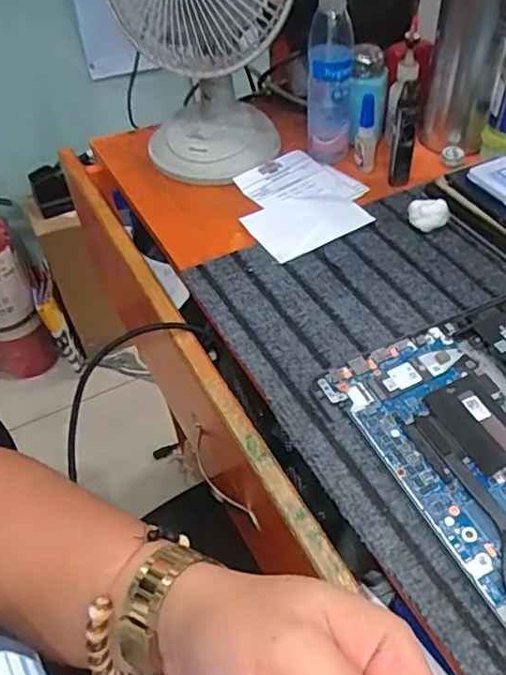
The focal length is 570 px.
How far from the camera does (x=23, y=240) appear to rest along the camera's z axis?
4.567 ft

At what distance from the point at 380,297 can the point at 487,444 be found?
0.177 metres

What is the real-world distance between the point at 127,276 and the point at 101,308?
5.44 inches

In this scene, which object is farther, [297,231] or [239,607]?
[297,231]

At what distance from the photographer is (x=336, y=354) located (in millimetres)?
469

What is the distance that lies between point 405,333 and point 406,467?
13.5 centimetres

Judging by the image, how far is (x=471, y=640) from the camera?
31.4cm

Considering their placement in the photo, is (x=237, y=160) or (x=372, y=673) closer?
(x=372, y=673)

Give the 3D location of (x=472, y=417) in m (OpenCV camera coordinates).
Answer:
(0.164, 0.060, 0.408)

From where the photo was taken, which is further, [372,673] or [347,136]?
[347,136]

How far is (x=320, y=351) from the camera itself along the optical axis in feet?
1.559

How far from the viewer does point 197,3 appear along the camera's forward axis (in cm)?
57.6

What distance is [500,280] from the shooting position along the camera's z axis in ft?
1.706

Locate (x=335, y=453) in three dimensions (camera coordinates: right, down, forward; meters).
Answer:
(0.061, 0.086, 0.411)

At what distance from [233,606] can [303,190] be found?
0.504 meters

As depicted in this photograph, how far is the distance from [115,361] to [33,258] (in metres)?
0.313

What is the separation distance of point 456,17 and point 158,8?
0.317m

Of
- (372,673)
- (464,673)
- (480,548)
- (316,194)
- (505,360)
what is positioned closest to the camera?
(372,673)

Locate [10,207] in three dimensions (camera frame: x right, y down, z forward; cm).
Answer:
(-53.3, -28.9, 135.7)

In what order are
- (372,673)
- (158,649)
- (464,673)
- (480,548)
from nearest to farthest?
1. (372,673)
2. (158,649)
3. (464,673)
4. (480,548)

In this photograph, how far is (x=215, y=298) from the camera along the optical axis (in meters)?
0.532

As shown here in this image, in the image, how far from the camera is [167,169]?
69.3cm

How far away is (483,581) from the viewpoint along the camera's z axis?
0.331 m
